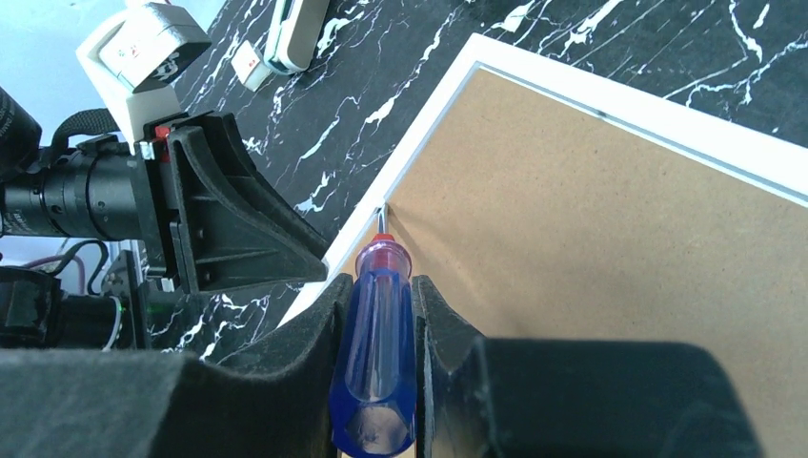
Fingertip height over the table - 8.3 centimetres
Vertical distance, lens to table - 19.6 centimetres
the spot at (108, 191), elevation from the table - 12.5 centimetres
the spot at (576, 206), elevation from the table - 0.0 centimetres
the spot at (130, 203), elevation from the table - 11.6 centimetres
